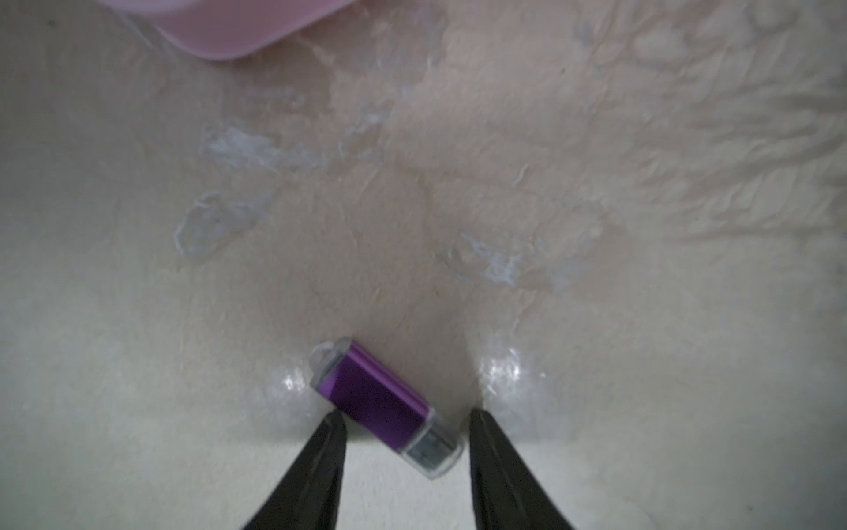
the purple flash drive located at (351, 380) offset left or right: left by 1.7 centimetres
